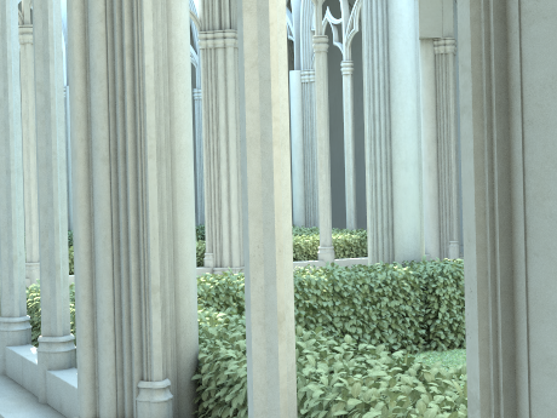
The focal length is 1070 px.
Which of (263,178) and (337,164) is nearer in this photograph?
(263,178)

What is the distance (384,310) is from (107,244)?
5446 millimetres

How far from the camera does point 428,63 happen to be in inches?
687

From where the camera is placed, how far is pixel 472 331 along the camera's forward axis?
2477 mm

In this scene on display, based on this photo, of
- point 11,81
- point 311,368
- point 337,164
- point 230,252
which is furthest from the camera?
point 337,164

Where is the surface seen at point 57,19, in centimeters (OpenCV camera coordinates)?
(-149, -128, 717)

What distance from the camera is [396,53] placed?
11.5m

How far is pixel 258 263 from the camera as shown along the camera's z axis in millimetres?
4162

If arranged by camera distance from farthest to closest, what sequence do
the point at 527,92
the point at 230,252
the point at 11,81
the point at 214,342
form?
the point at 230,252
the point at 11,81
the point at 214,342
the point at 527,92

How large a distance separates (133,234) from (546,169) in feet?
11.0

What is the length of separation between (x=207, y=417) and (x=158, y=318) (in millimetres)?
660

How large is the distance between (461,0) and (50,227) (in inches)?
200

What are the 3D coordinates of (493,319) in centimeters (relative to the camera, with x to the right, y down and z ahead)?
(48, 25, 246)

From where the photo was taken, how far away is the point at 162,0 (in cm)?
554

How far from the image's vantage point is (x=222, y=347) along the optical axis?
5.77 m

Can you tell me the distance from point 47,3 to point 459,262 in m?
6.03

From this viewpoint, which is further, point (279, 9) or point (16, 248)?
point (16, 248)

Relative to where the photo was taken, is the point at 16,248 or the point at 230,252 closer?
the point at 16,248

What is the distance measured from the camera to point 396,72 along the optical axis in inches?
455

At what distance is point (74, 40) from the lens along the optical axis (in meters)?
5.52

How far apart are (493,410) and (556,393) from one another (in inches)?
6.5

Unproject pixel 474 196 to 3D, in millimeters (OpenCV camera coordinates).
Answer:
(441, -28, 2454)

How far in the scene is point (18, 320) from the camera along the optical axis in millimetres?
8261
